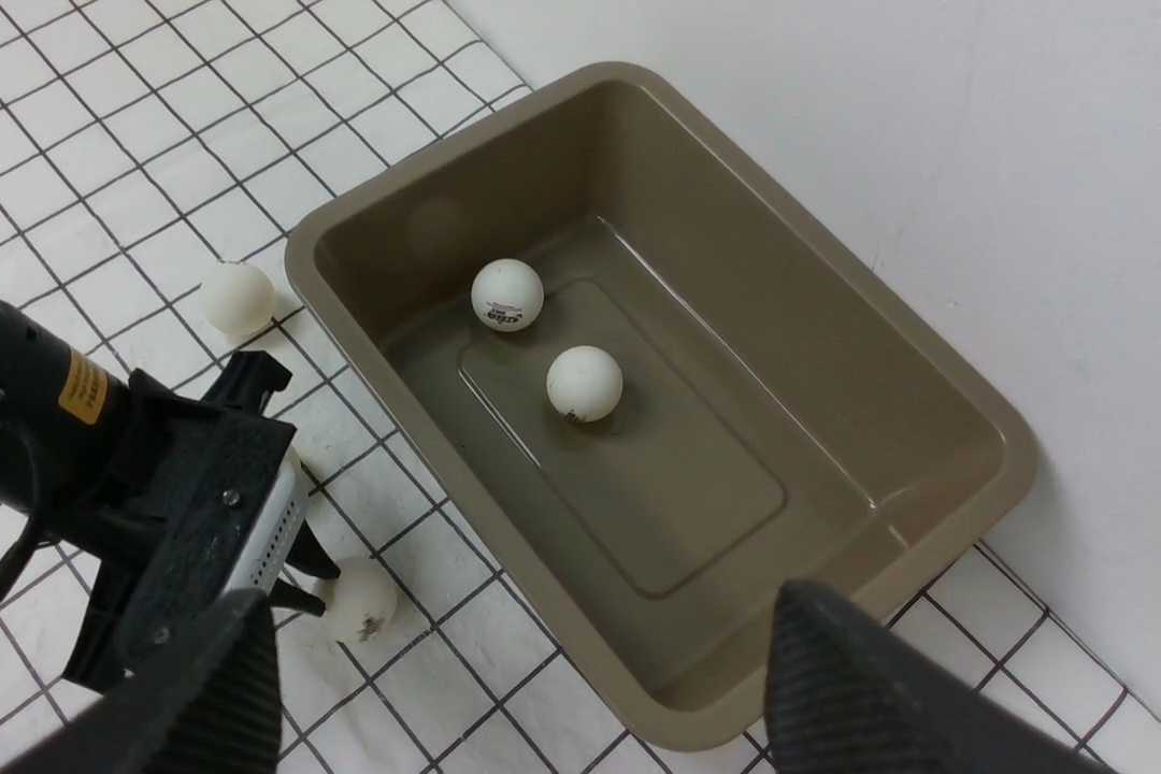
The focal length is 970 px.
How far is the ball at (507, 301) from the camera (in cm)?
52.5
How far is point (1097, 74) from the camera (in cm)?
34.2
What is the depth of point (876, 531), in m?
0.50
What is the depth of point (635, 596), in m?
0.49
